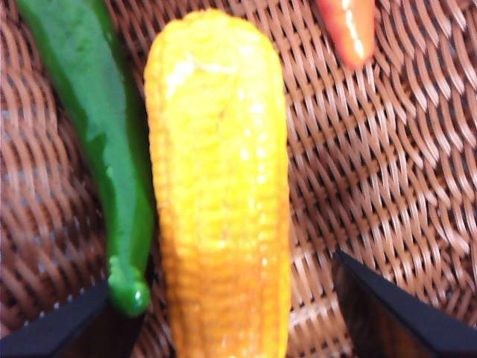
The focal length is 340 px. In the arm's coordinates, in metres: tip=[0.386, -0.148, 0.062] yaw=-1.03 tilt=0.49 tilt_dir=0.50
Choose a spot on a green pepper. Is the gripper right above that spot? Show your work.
Green pepper: pixel (96, 142)
Spot straight below the gripper: (246, 260)
Gap right in the image ≈ -0.050 m
Gap up in the image ≈ 0.041 m
Image right, in the arm's axes = (cos(yaw), sin(yaw)) = (cos(-1.03), sin(-1.03)) = (0.515, -0.857)
Image up, in the arm's axes = (-sin(yaw), cos(yaw)) = (0.857, 0.515)
Move = gap right · image right + gap up · image up = -0.050 · (0.515, -0.857) + 0.041 · (0.857, 0.515) = (0.009, 0.064) m
Target = tip + move = (0.386, -0.148) + (0.009, 0.064) = (0.395, -0.084) m
Distance to move = √(0.009² + 0.064²) = 0.065 m
Lined up (within 0.02 m)? 0.065 ≥ 0.02, so no
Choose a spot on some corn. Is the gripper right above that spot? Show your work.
Corn: pixel (219, 186)
Spot straight below the gripper: (246, 260)
Gap right in the image ≈ -0.008 m
Gap up in the image ≈ 0.025 m
Image right, in the arm's axes = (cos(yaw), sin(yaw)) = (cos(-1.03), sin(-1.03)) = (0.515, -0.857)
Image up, in the arm's axes = (-sin(yaw), cos(yaw)) = (0.857, 0.515)
Move = gap right · image right + gap up · image up = -0.008 · (0.515, -0.857) + 0.025 · (0.857, 0.515) = (0.017, 0.020) m
Target = tip + move = (0.386, -0.148) + (0.017, 0.020) = (0.403, -0.128) m
Distance to move = √(0.017² + 0.020²) = 0.026 m
Lined up (within 0.02 m)? 0.026 ≥ 0.02, so no
